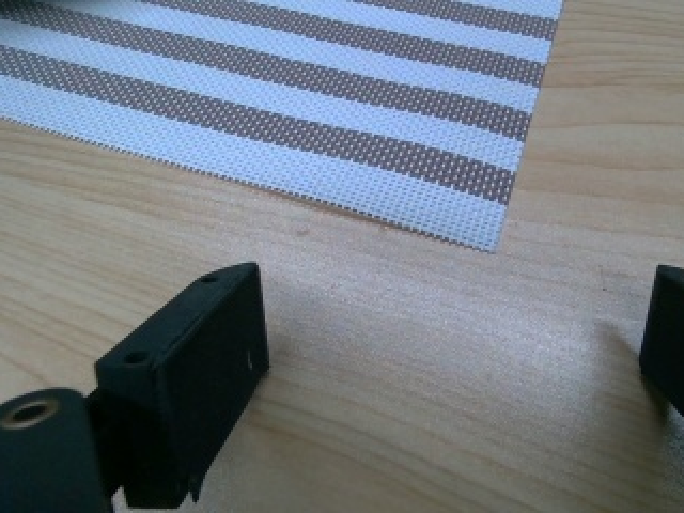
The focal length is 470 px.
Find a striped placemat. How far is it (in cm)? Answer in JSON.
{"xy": [349, 103], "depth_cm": 13.7}
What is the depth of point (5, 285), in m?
0.11
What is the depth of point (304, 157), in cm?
12.7
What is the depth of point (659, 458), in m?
0.09
